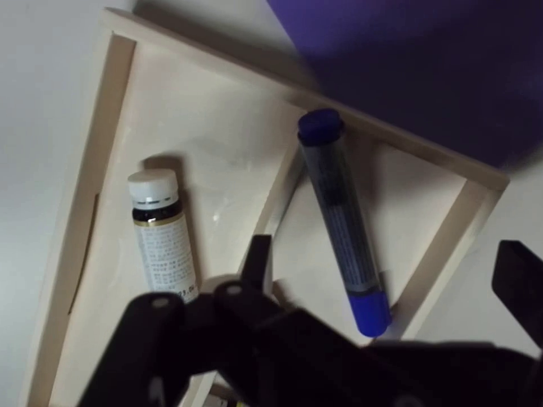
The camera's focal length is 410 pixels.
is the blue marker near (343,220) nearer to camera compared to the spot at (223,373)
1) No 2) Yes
1
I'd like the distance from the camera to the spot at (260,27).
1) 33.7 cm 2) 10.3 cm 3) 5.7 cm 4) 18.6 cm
4
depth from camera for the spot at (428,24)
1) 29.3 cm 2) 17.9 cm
2
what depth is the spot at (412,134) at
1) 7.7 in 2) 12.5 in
1
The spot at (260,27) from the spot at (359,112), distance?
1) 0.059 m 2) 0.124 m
1
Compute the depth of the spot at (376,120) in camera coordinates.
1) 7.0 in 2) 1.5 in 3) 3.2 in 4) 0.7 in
1
